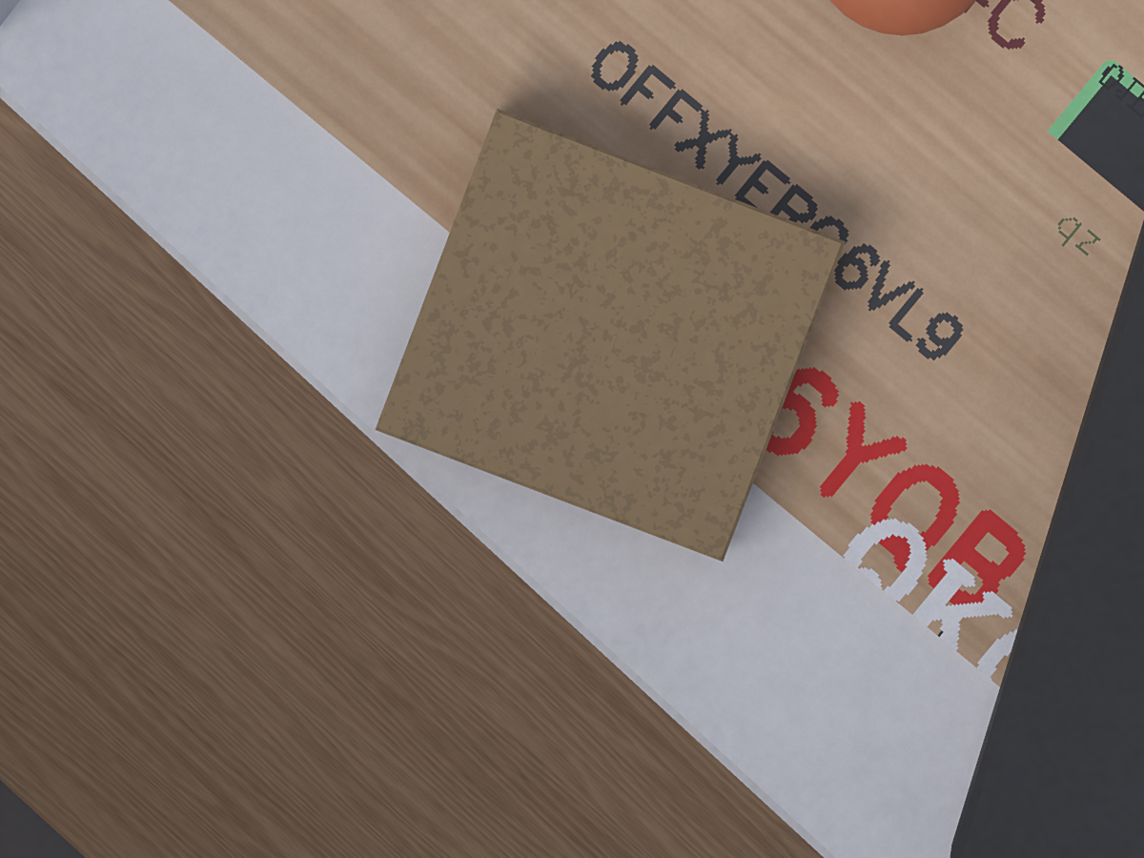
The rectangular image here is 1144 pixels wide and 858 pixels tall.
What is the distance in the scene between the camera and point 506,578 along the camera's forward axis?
1.879m

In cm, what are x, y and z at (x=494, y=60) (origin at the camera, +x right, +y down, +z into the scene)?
(-1.8, -8.7, 103.3)

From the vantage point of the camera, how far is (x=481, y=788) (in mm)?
1881

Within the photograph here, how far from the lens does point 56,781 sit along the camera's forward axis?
1.878 metres

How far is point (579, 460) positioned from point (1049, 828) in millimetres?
142

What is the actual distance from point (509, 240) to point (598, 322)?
2.8cm

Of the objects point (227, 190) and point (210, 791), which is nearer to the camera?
point (227, 190)

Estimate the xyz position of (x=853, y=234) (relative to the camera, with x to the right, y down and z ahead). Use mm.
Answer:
(67, -46, 1036)

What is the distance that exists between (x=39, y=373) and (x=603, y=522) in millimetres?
868

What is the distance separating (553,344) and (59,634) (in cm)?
89.8

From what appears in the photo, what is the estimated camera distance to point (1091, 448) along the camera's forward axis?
1028mm

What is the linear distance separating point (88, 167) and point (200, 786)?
0.875 metres

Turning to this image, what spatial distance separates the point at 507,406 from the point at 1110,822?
0.173m

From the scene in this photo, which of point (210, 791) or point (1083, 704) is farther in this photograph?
point (210, 791)

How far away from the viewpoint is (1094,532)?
1.029 meters

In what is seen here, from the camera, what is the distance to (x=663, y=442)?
101.1 cm

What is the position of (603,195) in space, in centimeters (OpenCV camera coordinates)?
(0.7, -5.4, 100.9)

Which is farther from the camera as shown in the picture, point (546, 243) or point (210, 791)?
point (210, 791)

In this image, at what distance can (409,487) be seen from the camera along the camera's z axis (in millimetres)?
1877

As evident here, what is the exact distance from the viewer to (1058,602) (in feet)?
3.378

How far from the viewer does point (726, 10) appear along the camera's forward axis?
3.390 ft
